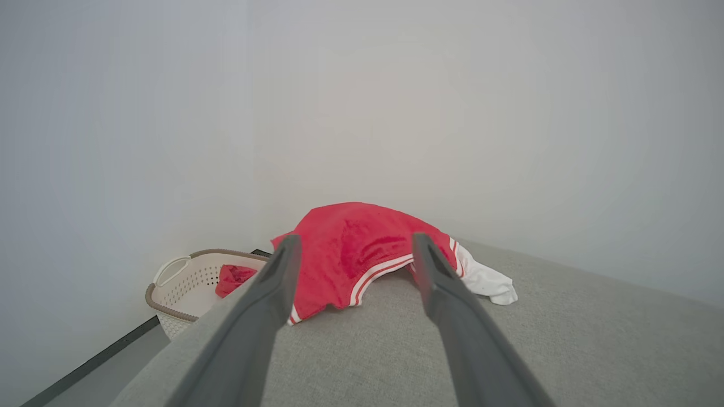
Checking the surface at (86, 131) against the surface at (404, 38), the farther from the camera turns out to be the surface at (404, 38).
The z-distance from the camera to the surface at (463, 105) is 57 cm.
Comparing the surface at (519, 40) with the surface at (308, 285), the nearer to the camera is the surface at (308, 285).
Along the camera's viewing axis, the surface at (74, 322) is 46 cm out.
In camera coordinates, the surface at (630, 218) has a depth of 54 cm.
